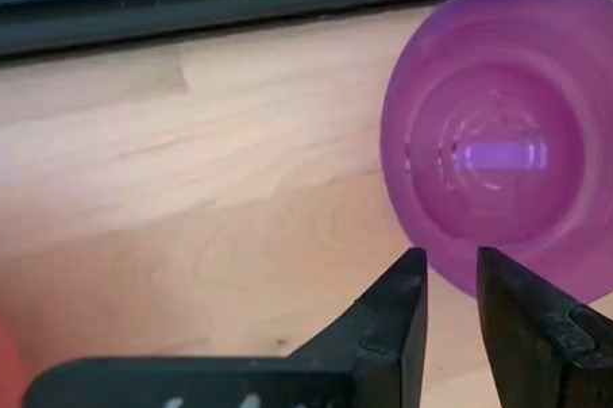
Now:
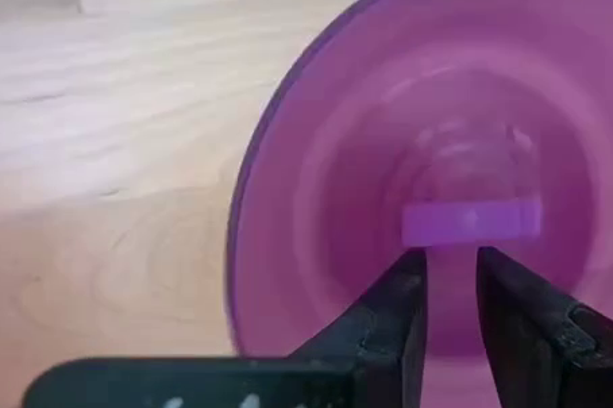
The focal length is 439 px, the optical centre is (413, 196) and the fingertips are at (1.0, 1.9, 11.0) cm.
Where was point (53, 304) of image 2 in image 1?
[169, 282]
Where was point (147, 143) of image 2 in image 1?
[233, 170]
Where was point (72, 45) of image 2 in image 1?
[181, 111]
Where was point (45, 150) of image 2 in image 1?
[162, 180]
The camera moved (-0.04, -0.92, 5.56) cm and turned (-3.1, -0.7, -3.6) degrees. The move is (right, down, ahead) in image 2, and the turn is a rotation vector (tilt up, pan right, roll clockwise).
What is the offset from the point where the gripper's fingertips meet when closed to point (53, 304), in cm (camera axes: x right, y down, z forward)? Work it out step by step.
Match in image 1: (169, 282)
Lens distortion: small
Without the rotation = (169, 282) rotated by (3.1, 0.7, 3.6) degrees = (174, 242)
Parallax in x = 174 - 53 = 121 px
Pixels from centre = 174 - 413 = -239 px
Depth = (focal length × move right - pixels from centre × move ahead) / parallax = (439 × (-0.04) - (-239) × 5.56) / 121 = (-17.56 - (-1328.84)) / 121 = 1311.28 / 121 = 10.8 cm
Right of the camera = (x - centre x) × depth / focal length = (53 - 413) × 10.8 / 439 = -8.9 cm
Down from the camera = (y - centre y) × depth / focal length = (304 - 196) × 10.8 / 439 = 2.7 cm
From the fingertips = (right, down, depth) - fingertips = (-8.9, 2.7, 10.8) - (1.0, 1.9, 11.0) = (-9.9, 0.8, -0.2) cm
Is that point where the fingertips would close? no
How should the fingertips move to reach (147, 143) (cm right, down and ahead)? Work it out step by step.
Match in image 1: (233, 170)
Lens distortion: small
Without the rotation = (233, 170) rotated by (3.1, 0.7, 3.6) degrees = (241, 135)
Parallax in x = 241 - 147 = 94 px
Pixels from centre = 241 - 413 = -172 px
Depth = (focal length × move right - pixels from centre × move ahead) / parallax = (439 × (-0.04) - (-172) × 5.56) / 94 = (-17.56 - (-956.32)) / 94 = 938.76 / 94 = 10.0 cm
Right of the camera = (x - centre x) × depth / focal length = (147 - 413) × 10.0 / 439 = -6.1 cm
Down from the camera = (y - centre y) × depth / focal length = (143 - 196) × 10.0 / 439 = -1.2 cm
From the fingertips = (right, down, depth) - fingertips = (-6.1, -1.2, 10.0) - (1.0, 1.9, 11.0) = (-7.1, -3.1, -1.0) cm
Is that point where the fingertips would close? no
